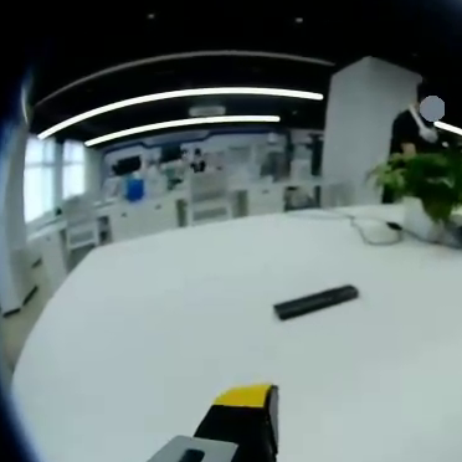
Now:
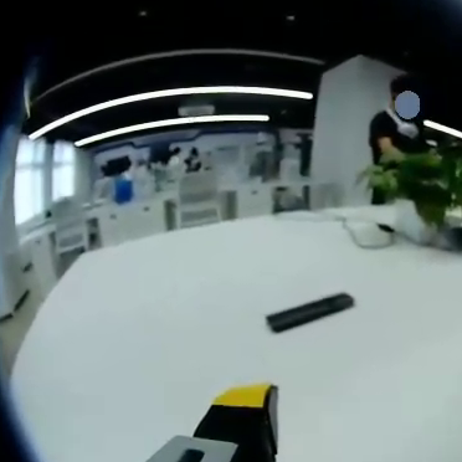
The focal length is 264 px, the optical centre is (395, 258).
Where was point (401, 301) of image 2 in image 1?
[405, 294]
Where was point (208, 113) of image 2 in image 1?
[218, 114]
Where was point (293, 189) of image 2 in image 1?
[304, 188]
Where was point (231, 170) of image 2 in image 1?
[242, 170]
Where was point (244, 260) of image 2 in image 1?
[253, 255]
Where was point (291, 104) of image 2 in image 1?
[301, 105]
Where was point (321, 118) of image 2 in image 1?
[331, 119]
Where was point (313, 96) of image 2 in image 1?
[323, 97]
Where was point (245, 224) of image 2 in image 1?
[255, 221]
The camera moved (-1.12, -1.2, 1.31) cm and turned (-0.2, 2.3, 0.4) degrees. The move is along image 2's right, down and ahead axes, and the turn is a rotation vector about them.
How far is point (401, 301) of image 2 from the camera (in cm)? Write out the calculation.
In image 1: (405, 294)
Lens distortion: small
Without the rotation = (405, 294) rotated by (0.2, -2.3, -0.4) degrees = (395, 293)
Shift in y = 293 − 301 = -8 px, too small to triangulate
Depth ≈ 47.3 cm
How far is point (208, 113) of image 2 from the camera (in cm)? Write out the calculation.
In image 1: (218, 114)
Lens distortion: too large to triangulate
Depth ≈ 263.2 cm
